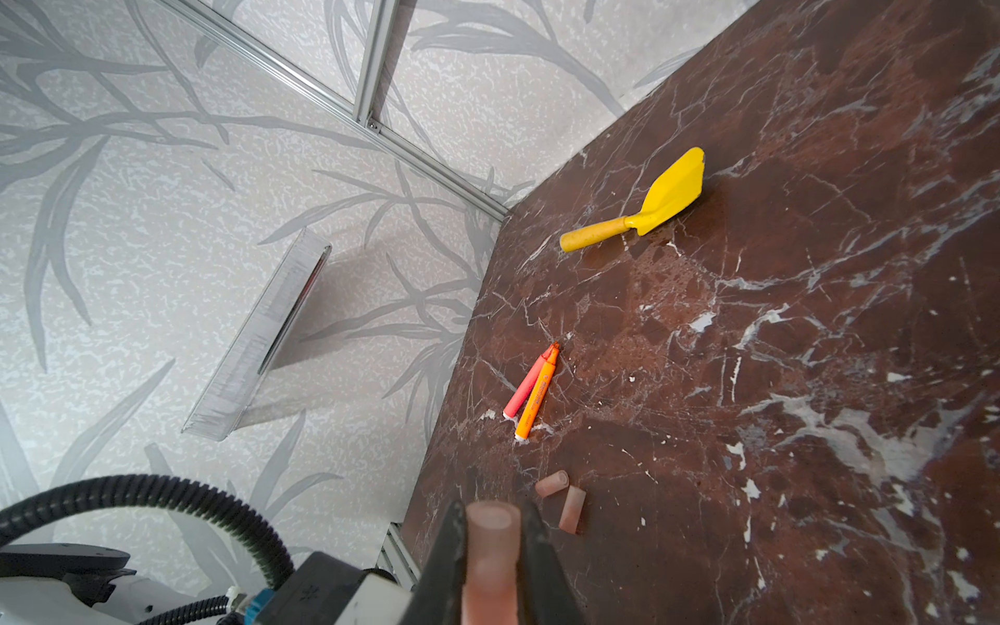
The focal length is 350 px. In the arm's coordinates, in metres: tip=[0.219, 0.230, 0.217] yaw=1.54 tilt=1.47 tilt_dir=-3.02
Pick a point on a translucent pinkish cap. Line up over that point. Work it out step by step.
Translucent pinkish cap: at (491, 563)
Spot straight below the gripper: below the picture
Gap right in the picture ≈ 0.016 m
Gap up in the picture ≈ -0.017 m, ignoring height (the point only appears above the landing spot because of the viewpoint)
Picture right, in the arm's axes = (cos(yaw), sin(yaw)) = (cos(1.54), sin(1.54)) = (0.031, 1.000)
Picture up, in the arm's axes = (-sin(yaw), cos(yaw)) = (-1.000, 0.031)
Move = gap right * picture right + gap up * picture up = 0.016 * (0.031, 1.000) + (-0.017) * (-1.000, 0.031) = (0.017, 0.015) m
New position = tip + move = (0.219, 0.230) + (0.017, 0.015) = (0.236, 0.245) m
Distance to move = sqrt(0.017^2 + 0.015^2) = 0.023 m
Lined up before the move (within 0.02 m)? 0.023 >= 0.02, so no
